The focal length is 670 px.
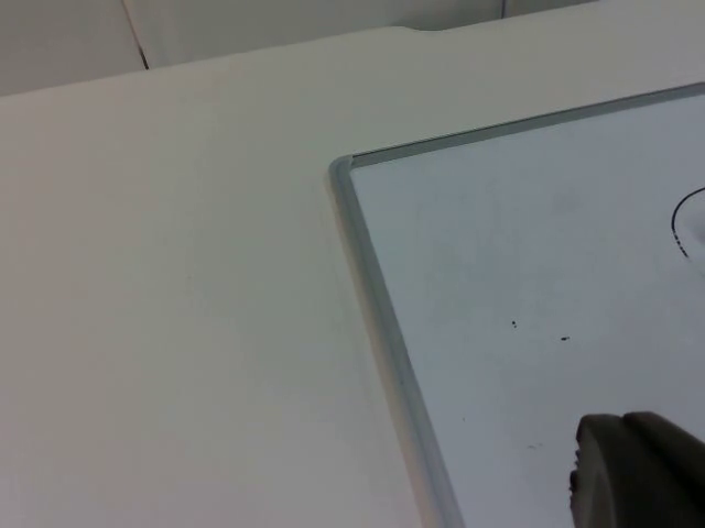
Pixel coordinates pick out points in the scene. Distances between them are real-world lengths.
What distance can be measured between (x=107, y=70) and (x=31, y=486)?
462 mm

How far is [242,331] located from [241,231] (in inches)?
4.00

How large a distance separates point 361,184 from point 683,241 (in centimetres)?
24.8

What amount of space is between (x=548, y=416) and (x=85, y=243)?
373 millimetres

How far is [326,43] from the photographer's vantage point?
0.724 metres

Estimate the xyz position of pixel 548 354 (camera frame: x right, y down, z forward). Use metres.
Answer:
(0.123, 0.051, 0.437)

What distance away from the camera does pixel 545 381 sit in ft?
1.393

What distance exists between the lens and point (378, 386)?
17.02 inches

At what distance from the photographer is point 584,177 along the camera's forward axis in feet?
1.792

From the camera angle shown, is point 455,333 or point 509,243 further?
point 509,243

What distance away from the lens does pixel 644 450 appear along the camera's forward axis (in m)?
0.101

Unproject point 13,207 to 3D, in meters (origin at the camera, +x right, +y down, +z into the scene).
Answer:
(-0.291, -0.058, 0.578)

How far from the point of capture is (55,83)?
0.706 meters

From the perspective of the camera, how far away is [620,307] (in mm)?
458

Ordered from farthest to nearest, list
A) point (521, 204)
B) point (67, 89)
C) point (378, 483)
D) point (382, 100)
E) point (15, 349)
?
point (67, 89) > point (382, 100) > point (521, 204) > point (15, 349) > point (378, 483)

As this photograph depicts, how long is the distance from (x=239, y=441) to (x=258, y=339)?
3.04 inches

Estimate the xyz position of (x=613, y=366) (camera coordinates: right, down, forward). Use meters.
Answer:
(0.161, 0.057, 0.428)

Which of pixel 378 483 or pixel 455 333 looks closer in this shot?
pixel 378 483

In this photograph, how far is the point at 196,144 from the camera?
0.620 m

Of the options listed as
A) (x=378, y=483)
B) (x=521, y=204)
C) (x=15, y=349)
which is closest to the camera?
(x=378, y=483)

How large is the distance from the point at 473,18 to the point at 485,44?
0.281 ft

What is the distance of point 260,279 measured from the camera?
0.502m

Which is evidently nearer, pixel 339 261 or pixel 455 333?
pixel 455 333
